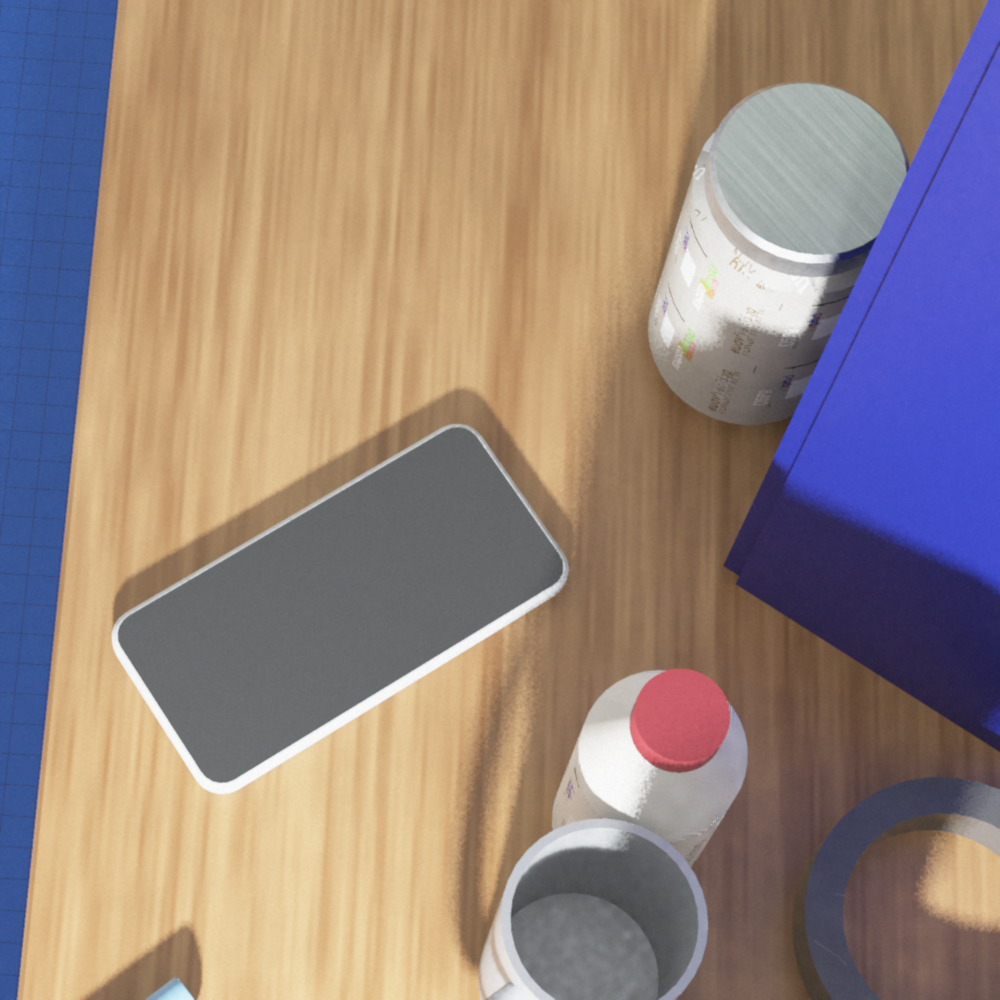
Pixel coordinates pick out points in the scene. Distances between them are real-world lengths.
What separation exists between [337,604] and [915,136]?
0.304 metres

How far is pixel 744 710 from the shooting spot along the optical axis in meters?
0.990

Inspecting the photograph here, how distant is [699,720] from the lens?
0.846 meters

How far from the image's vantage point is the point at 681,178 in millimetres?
1066

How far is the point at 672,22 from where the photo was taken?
3.578 feet

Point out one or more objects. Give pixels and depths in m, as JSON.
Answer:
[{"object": "bottle", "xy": [657, 759], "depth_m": 0.846}, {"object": "phone", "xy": [338, 607], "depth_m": 0.983}]

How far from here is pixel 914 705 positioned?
0.996 m

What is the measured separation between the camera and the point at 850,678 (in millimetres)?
998

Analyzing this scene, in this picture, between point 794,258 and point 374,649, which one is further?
point 374,649

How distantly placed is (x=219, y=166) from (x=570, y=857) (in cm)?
31.6

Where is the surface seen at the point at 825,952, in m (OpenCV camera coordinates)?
(0.112, 0.155, 0.936)

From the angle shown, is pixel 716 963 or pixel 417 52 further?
pixel 417 52

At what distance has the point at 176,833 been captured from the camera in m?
0.957

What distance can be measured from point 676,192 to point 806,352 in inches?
4.94

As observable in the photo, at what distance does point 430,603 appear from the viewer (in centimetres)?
98.6

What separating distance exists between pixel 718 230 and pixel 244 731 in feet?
0.794

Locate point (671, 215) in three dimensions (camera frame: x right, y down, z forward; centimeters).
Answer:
(6.7, -11.0, 106.0)
